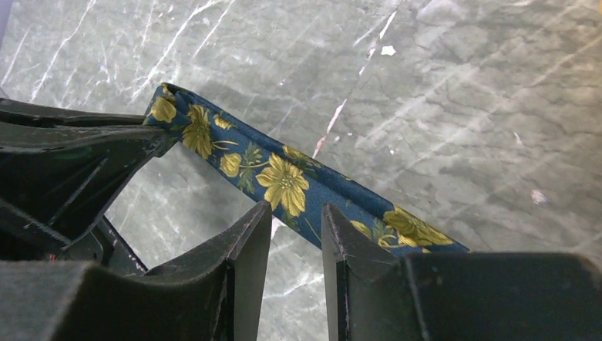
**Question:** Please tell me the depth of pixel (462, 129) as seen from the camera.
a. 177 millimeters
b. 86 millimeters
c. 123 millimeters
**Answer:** a

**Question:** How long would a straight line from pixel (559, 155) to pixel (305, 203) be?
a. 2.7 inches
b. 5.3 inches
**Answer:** b

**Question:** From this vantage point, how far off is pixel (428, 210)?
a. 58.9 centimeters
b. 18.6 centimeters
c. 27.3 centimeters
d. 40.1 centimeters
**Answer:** b

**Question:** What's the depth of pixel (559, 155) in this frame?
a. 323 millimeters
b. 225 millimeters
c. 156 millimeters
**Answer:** c

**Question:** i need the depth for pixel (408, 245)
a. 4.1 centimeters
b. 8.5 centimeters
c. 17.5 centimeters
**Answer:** c

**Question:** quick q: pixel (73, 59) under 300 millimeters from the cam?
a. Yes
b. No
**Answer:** b

